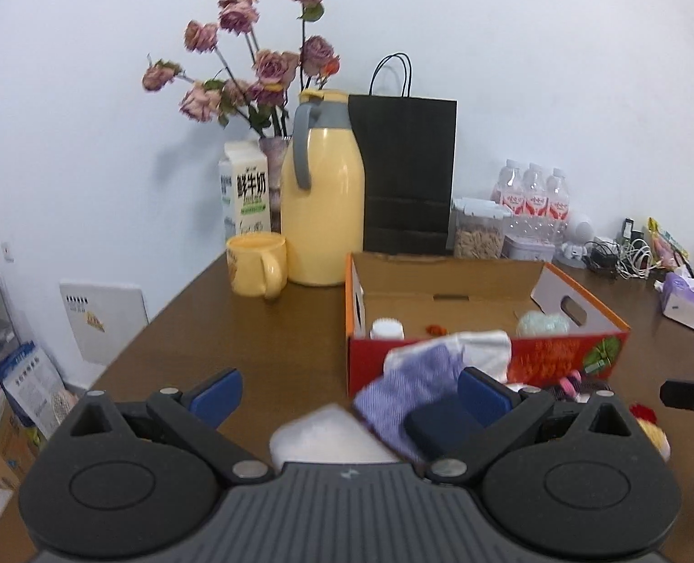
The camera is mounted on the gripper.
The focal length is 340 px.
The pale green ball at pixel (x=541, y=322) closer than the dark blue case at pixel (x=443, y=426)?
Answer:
no
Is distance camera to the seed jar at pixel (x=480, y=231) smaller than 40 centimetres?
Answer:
no
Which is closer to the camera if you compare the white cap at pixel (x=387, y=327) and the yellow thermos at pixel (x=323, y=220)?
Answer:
the white cap
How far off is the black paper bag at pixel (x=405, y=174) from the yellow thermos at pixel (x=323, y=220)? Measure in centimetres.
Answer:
approx. 20.9 centimetres
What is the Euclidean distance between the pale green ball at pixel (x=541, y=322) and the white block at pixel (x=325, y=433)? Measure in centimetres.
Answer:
approx. 27.2 centimetres
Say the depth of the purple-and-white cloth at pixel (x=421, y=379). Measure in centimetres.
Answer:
approx. 27.1 centimetres
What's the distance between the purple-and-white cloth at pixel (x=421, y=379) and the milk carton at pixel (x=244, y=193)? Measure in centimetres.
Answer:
approx. 45.8 centimetres
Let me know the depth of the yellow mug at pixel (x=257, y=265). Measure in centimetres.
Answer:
approx. 48.3 centimetres
